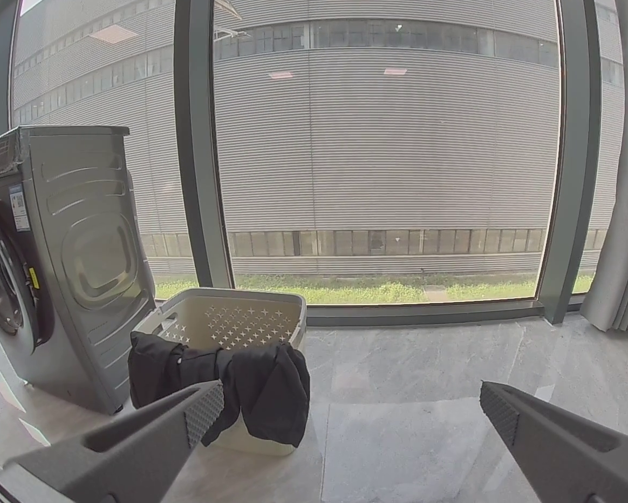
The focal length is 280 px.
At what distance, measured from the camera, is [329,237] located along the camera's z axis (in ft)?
3.653

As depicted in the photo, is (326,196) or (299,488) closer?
(299,488)

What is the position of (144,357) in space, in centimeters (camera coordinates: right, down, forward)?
(-34.3, 21.2, 50.4)

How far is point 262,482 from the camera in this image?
1.814 ft

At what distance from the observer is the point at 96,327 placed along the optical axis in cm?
69.4

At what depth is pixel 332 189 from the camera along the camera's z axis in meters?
1.049

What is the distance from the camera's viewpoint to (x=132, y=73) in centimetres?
96.3

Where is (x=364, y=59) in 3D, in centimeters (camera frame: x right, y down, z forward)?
(16.9, -68.9, 86.8)

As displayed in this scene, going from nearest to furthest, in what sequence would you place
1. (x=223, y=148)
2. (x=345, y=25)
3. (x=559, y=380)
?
(x=559, y=380) → (x=345, y=25) → (x=223, y=148)

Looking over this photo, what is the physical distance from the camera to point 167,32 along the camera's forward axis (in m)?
0.896

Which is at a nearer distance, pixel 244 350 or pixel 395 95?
pixel 244 350

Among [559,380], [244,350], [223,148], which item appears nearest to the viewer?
[244,350]

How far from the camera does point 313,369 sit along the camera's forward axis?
930 millimetres

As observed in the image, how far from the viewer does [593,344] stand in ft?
2.544

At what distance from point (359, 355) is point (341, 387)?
167mm

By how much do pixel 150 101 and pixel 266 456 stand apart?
131.4 cm

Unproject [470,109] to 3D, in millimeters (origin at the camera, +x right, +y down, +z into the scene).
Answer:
(576, -535, 879)

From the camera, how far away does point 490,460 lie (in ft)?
1.692

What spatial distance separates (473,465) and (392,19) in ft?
4.588

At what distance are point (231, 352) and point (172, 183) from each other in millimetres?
845

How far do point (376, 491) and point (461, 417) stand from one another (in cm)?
32.6

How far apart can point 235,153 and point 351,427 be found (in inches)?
39.88
